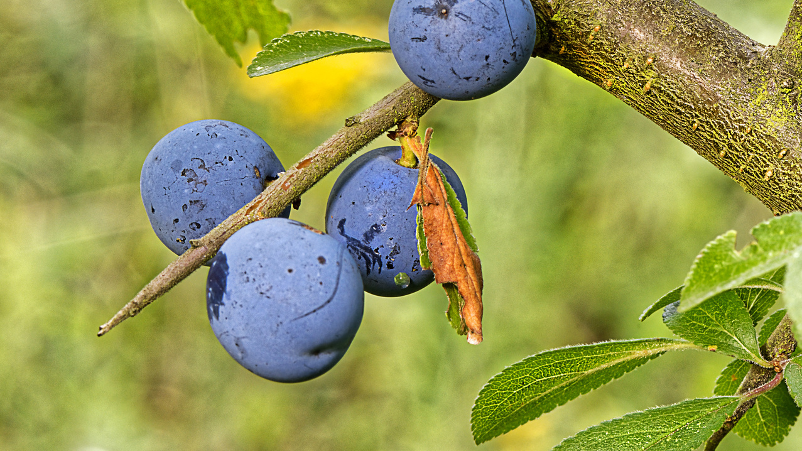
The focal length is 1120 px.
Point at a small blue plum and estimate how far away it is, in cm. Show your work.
Pixel: (283, 299)
Edges: (244, 228), (323, 370)
Span in the image = √((323 − 244)² + (370 − 228)²) = 162 px
Physical span ≈ 1.3 cm
Depth = focal length × physical span / span in the image = 1120 × 1.3 / 162 = 9.0 cm
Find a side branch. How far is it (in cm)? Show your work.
Pixel: (285, 190)
Edges: (98, 330), (419, 89)
Span in the image = √((419 − 98)² + (330 − 89)²) = 401 px
Physical span ≈ 3.3 cm
Depth = focal length × physical span / span in the image = 1120 × 3.3 / 401 = 9.2 cm
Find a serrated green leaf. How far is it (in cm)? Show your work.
Pixel: (558, 381)
Edges: (470, 416), (688, 342)
Span in the image = √((688 − 470)² + (416 − 342)²) = 230 px
Physical span ≈ 2.2 cm
Depth = focal length × physical span / span in the image = 1120 × 2.2 / 230 = 10.7 cm
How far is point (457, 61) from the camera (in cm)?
9.3
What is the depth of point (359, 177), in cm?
10.1
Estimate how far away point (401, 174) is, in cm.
10.2
